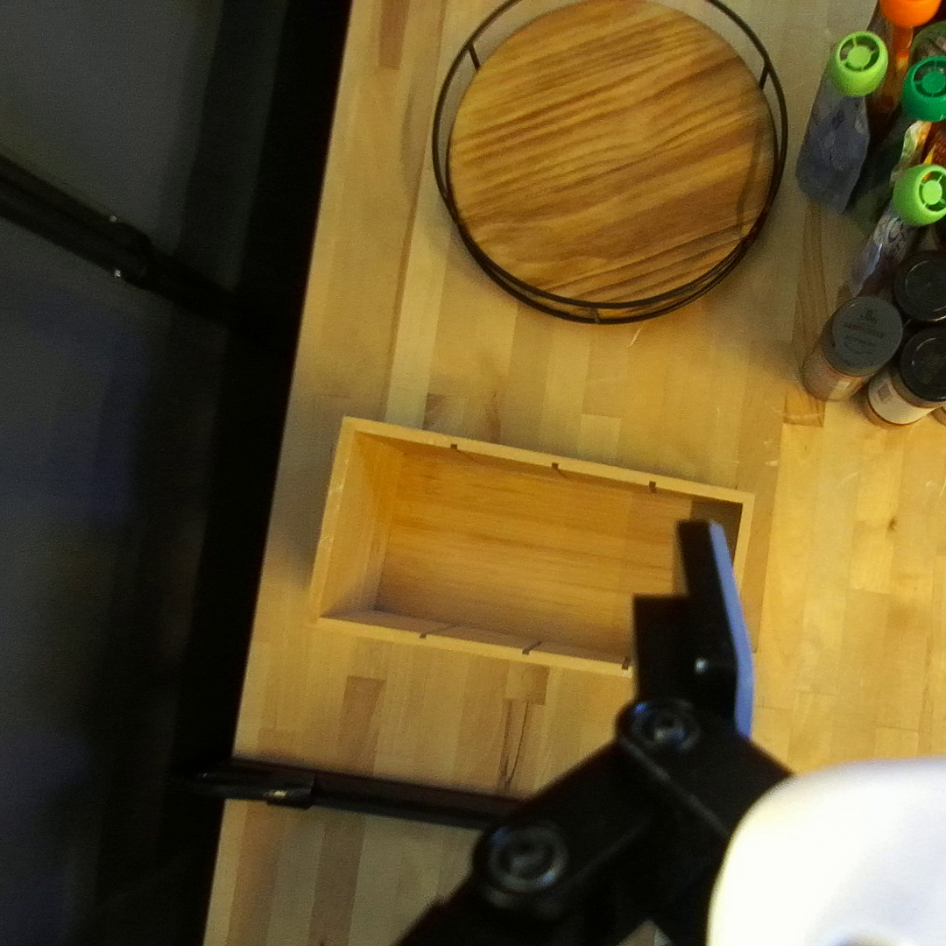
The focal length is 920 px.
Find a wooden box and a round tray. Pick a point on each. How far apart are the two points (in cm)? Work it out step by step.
Wooden box: pixel (497, 543), depth ≈ 63.9 cm
Round tray: pixel (608, 130), depth ≈ 64.2 cm
Offset in the image plane ≈ 29.9 cm
Depth offset = 64.2 − 63.9 = 0.3 cm
Distance = √(offset in the image plane² + depth offset²) = √(29.9² + 0.3²) = 29.9 cm
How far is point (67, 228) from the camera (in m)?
0.65
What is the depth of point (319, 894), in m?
0.64
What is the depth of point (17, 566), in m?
0.63
